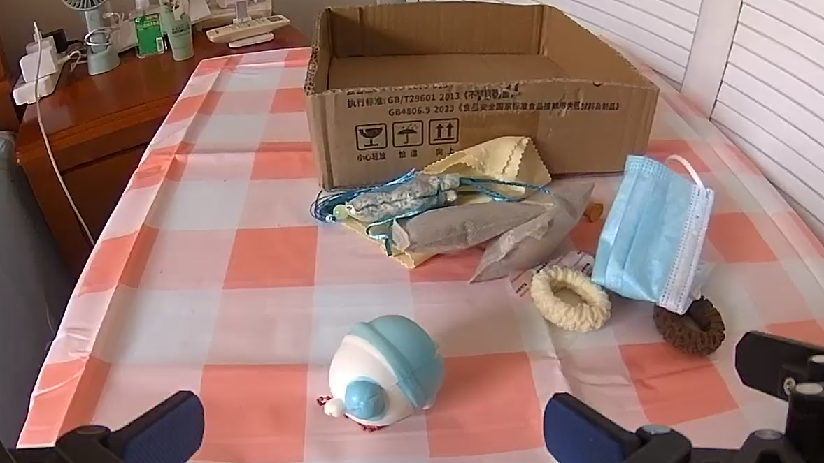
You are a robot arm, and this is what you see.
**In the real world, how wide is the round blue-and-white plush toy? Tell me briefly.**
The round blue-and-white plush toy: about 47 mm.

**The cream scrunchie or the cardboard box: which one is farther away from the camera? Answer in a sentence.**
That would be the cardboard box.

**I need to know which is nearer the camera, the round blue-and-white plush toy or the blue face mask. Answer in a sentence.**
It's the round blue-and-white plush toy.

